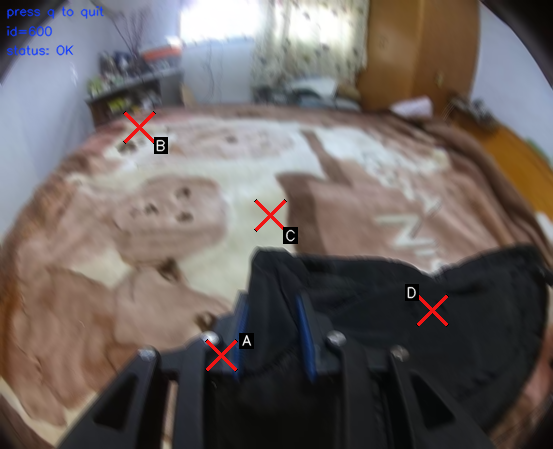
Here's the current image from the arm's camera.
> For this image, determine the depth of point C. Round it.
0.38 meters, roughly.
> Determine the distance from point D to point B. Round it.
Somewhere around 0.96 meters.
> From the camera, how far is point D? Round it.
About 0.17 meters from the camera.
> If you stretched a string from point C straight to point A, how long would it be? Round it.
0.32 meters
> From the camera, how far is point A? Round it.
I'd estimate 0.07 meters.
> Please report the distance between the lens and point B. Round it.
Approximately 0.61 meters.
